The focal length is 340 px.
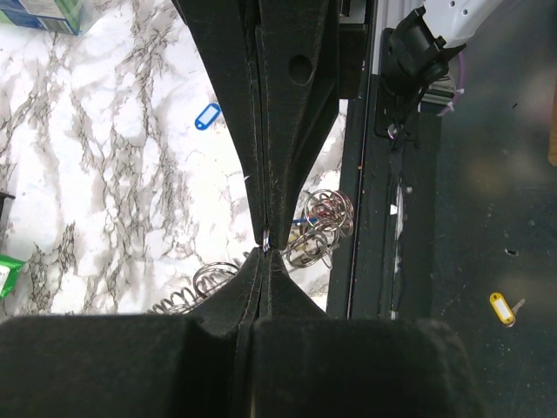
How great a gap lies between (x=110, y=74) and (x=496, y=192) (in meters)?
0.652

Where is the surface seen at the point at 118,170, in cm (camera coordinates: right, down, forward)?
(-23.9, -6.3, 50.1)

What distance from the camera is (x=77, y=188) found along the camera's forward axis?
0.489 meters

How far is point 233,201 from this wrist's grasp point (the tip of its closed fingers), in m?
0.371

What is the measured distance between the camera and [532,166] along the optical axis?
58.0cm

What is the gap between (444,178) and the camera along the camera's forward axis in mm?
558

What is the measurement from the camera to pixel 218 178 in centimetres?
51.6

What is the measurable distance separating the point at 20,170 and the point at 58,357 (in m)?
0.579

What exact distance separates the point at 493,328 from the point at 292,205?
1.720 ft

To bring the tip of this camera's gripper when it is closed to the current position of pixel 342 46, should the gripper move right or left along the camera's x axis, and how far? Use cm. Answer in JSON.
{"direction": "right", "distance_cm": 3.1}

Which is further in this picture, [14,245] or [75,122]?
[75,122]

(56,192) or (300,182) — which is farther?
(56,192)

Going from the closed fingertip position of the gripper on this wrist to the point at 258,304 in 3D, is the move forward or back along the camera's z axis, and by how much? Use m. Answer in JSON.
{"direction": "back", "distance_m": 0.062}

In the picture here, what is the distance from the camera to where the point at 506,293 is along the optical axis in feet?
1.762

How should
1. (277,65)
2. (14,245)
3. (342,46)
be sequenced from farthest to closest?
1. (14,245)
2. (342,46)
3. (277,65)

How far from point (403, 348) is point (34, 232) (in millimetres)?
567

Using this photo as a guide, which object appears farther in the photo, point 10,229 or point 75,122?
point 75,122

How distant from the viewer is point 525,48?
2.028ft

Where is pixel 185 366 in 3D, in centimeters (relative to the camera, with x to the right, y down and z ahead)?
(-1.0, 1.7, 3.7)

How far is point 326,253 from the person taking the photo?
1.682ft

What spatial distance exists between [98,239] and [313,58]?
0.468 meters

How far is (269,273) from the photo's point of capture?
11.2 cm

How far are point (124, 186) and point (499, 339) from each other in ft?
2.021

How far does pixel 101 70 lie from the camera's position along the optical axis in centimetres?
52.3

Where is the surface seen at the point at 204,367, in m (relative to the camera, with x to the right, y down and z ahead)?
(-0.010, 0.021, 0.045)

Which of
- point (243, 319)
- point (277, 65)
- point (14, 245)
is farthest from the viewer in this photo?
point (14, 245)

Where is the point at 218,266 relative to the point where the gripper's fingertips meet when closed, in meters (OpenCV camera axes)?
(-0.084, 0.059, 0.346)
